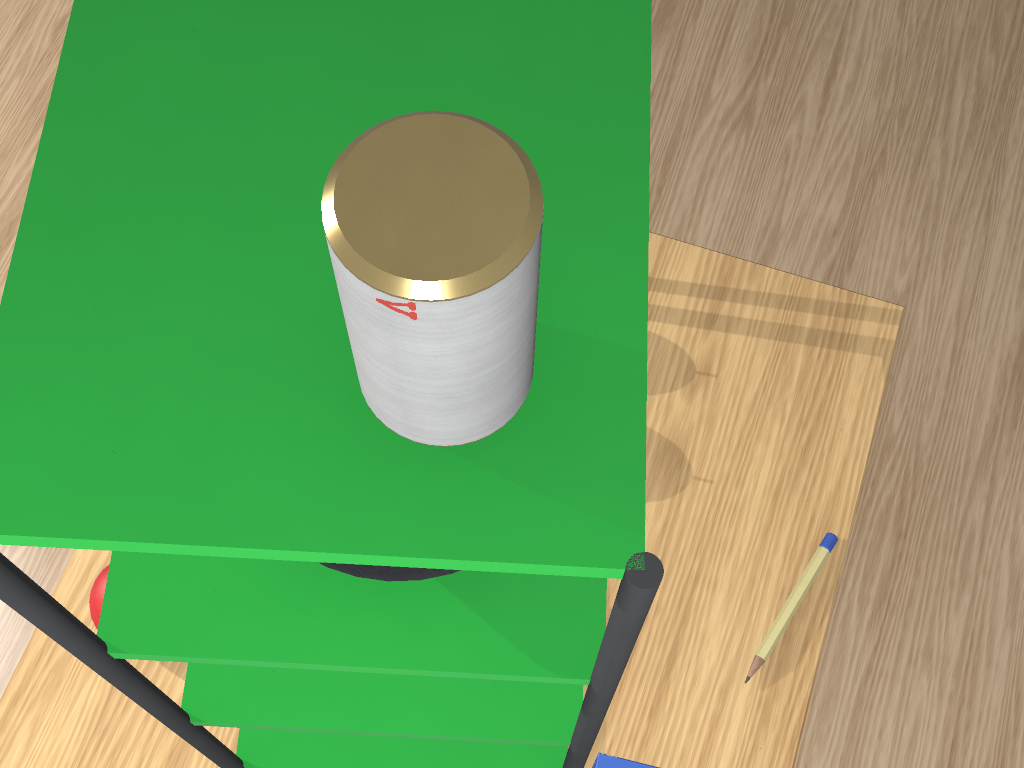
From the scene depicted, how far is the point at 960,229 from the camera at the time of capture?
7.064ft

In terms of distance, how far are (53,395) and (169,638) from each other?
196 millimetres

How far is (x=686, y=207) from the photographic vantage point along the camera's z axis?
7.102ft

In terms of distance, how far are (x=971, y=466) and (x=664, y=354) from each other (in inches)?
39.96

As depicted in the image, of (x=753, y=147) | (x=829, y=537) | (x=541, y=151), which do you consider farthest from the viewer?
(x=753, y=147)

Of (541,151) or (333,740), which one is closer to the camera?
(541,151)

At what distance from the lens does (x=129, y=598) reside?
0.654 meters

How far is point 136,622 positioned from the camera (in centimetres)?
64.9

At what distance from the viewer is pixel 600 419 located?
0.491 metres

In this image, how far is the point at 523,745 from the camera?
0.997m

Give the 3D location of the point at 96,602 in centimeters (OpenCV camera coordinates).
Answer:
(-31.4, 16.5, 99.2)

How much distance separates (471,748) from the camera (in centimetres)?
99.6

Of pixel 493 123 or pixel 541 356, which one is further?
pixel 493 123

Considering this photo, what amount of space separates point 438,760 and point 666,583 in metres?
0.230

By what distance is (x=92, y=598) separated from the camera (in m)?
0.997

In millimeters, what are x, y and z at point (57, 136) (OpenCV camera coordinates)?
(-187, -102, 540)

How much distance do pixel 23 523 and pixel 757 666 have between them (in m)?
0.689

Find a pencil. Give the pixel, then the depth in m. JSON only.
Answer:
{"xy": [792, 603], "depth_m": 1.048}
